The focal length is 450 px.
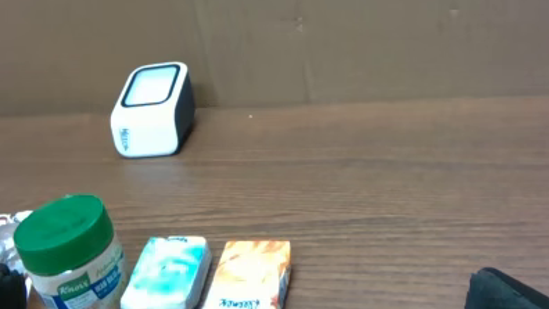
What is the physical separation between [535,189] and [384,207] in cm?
12.9

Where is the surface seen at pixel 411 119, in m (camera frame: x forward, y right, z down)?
(0.548, 0.164, -0.042)

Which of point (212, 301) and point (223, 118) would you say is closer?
point (212, 301)

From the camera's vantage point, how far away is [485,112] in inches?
20.90

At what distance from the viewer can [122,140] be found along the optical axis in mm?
571

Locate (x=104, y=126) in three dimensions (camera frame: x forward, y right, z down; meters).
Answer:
(0.702, -0.270, -0.044)

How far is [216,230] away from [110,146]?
29.0 cm

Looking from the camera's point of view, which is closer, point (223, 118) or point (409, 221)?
point (409, 221)

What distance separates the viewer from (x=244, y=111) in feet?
2.151

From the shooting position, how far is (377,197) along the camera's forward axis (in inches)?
16.79

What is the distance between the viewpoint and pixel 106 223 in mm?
325

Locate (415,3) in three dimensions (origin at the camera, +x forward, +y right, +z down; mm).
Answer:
(540, 170, -183)

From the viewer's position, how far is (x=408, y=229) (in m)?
0.382

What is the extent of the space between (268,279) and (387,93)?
0.371 m

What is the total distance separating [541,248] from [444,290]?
0.273ft

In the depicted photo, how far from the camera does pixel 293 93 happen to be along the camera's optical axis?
650 mm

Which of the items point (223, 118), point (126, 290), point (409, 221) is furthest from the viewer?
point (223, 118)

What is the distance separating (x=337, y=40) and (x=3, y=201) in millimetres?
468

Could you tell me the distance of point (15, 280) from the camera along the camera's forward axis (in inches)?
3.65

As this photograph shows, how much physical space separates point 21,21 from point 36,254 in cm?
59.4

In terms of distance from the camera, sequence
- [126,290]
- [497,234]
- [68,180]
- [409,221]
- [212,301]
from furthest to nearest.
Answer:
[68,180]
[409,221]
[497,234]
[126,290]
[212,301]

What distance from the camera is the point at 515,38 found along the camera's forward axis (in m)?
0.529
